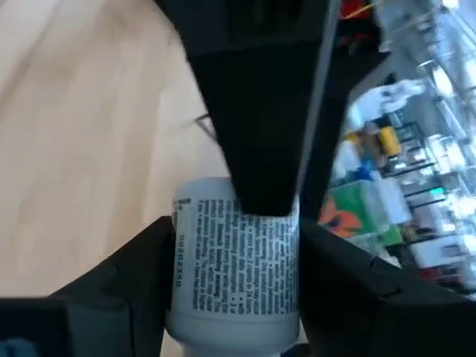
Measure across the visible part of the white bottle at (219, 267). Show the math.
Physical size ≈ 3.0 cm
Endpoints: (175, 267), (297, 267)
Size in pixels = 297 − 175 = 122 px
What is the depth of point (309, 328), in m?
0.08
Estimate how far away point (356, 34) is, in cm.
16.3
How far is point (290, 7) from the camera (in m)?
0.07
